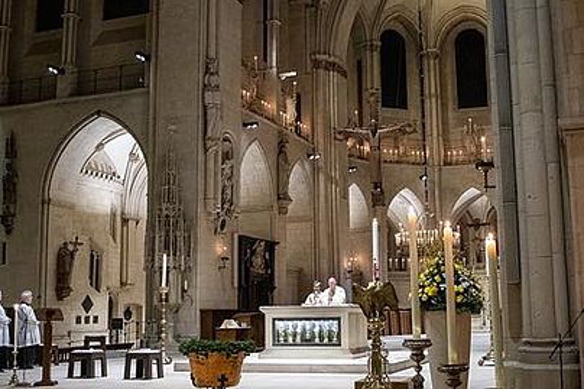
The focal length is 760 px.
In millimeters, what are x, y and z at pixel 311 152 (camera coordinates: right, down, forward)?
(617, -1295, 23193)

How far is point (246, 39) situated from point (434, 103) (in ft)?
32.7

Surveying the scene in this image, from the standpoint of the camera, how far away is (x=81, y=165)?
67.2 feet

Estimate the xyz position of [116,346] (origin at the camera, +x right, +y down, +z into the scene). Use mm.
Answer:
(-3957, 3433, 17601)

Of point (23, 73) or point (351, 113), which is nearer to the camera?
point (23, 73)

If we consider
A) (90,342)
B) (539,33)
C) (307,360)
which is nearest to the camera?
(539,33)

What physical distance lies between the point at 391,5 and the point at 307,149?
26.8ft

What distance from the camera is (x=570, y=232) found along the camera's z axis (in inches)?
257

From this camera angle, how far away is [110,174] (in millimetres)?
22214

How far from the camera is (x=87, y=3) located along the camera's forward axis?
66.7 ft

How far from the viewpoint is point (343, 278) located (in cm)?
2339

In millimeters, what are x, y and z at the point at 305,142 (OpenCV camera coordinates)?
(436, -1593, 23009)

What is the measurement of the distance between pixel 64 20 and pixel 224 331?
34.1 ft

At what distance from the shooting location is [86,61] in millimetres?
20136

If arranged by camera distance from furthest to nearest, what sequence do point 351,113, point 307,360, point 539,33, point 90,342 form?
1. point 351,113
2. point 90,342
3. point 307,360
4. point 539,33

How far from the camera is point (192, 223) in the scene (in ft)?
54.5

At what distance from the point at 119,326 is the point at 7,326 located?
554cm

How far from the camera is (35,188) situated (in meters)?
19.7

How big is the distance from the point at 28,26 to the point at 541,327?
59.6 feet

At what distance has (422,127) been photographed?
2855 centimetres

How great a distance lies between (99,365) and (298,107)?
9940mm

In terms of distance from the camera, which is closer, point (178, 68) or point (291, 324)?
point (291, 324)

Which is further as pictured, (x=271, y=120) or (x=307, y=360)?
(x=271, y=120)
